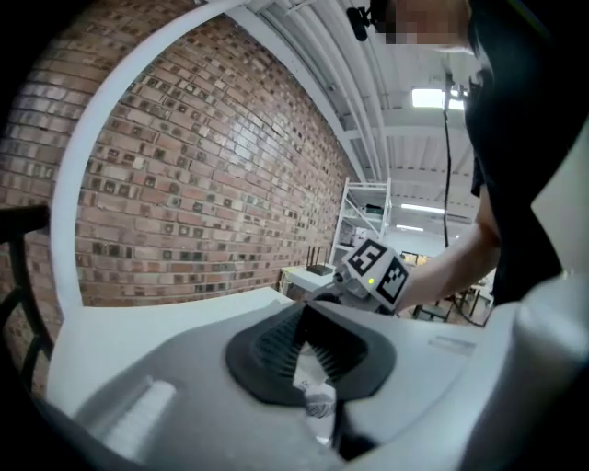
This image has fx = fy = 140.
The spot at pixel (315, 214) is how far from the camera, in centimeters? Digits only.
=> 143.8
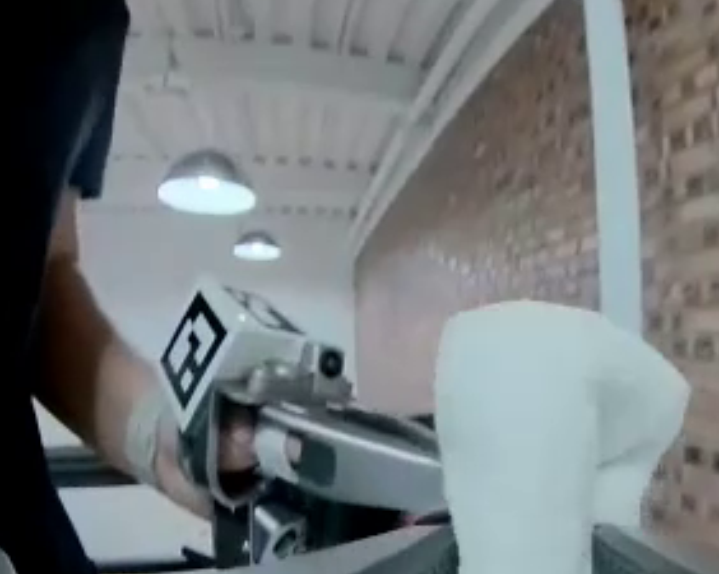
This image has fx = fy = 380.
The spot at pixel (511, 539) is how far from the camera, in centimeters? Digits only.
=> 7.8
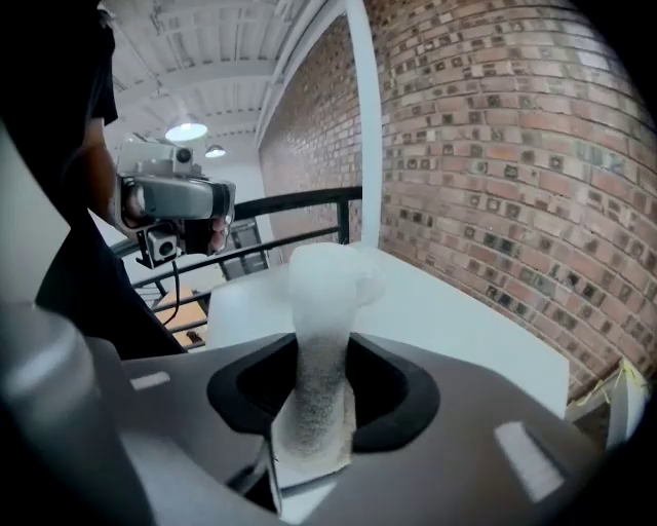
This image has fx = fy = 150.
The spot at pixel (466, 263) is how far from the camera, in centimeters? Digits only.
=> 49.5
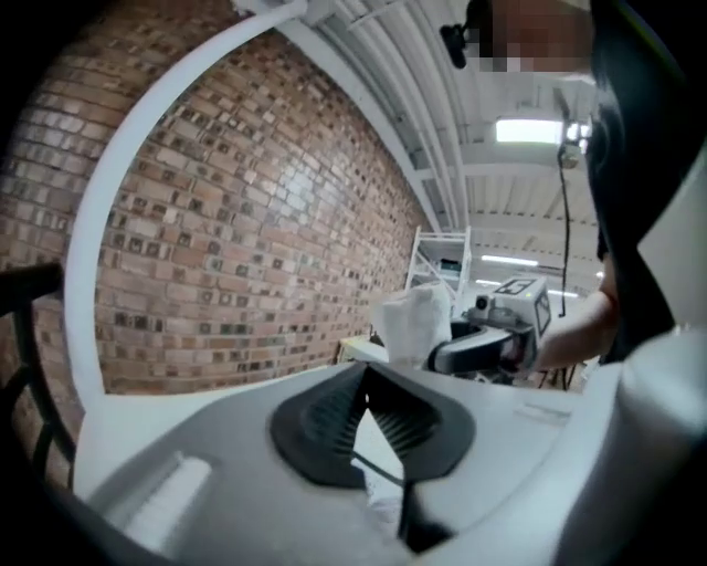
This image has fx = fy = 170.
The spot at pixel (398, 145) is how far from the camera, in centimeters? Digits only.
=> 136.6
